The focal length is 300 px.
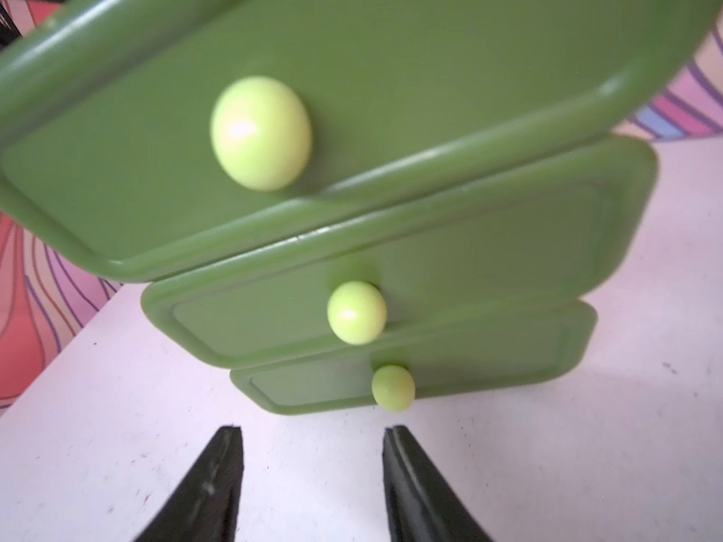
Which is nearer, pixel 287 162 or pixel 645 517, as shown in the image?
pixel 287 162

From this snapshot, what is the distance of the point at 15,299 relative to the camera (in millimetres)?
353

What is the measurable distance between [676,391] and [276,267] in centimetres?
21.6

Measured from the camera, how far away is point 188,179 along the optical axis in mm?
87

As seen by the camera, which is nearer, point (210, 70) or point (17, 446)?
point (210, 70)

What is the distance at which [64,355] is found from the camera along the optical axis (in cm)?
35.0

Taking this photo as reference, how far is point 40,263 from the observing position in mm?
372

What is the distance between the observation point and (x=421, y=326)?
14.4 centimetres

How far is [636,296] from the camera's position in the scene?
22.2cm

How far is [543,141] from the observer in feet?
0.29

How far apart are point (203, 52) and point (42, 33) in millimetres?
38

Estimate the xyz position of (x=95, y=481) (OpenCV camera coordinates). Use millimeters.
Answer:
(-226, 168, 228)

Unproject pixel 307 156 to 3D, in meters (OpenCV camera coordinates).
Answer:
(-0.014, -0.027, 0.075)

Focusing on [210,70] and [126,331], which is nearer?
[210,70]

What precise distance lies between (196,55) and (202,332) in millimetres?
113

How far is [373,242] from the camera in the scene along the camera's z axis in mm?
110

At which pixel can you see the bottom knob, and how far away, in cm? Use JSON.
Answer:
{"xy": [392, 387], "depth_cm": 16.8}

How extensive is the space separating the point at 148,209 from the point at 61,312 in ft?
1.61
